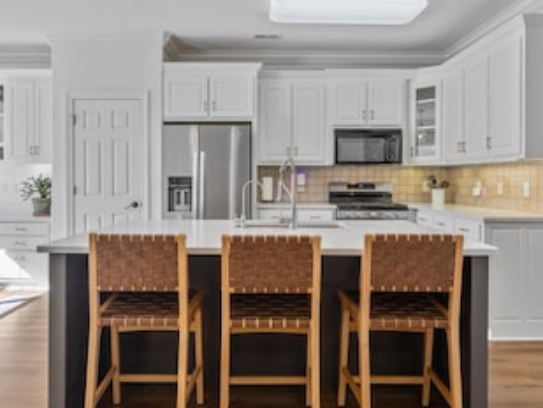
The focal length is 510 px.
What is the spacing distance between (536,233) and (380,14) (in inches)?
80.4

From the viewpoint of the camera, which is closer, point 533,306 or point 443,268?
point 443,268

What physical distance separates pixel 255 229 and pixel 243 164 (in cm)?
246

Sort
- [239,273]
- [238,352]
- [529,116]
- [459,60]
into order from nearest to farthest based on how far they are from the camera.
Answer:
[239,273] → [238,352] → [529,116] → [459,60]

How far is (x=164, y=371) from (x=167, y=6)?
2.95 meters

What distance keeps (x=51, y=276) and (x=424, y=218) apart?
3693mm

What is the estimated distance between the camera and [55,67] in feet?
16.4

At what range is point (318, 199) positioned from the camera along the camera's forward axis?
588 cm

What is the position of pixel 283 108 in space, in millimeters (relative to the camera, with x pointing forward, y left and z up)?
(5484, -124, 1047)

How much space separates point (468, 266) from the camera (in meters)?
2.42

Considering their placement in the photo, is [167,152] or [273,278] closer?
[273,278]

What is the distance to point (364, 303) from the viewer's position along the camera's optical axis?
2.14 meters

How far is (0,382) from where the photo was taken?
299 centimetres

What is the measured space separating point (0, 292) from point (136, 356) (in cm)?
313

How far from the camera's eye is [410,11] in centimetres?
405

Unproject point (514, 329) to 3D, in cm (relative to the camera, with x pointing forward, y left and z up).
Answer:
(385, -175, -90)

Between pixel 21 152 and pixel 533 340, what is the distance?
521cm

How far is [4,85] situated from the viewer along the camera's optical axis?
5.44 m

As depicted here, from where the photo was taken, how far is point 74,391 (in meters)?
2.47

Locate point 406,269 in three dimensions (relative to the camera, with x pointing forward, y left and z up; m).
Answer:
(2.14, -0.55, -0.26)

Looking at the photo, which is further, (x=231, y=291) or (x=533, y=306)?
(x=533, y=306)

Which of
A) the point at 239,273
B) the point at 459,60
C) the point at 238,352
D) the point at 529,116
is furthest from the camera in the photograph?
the point at 459,60

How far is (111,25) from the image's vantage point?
4709mm
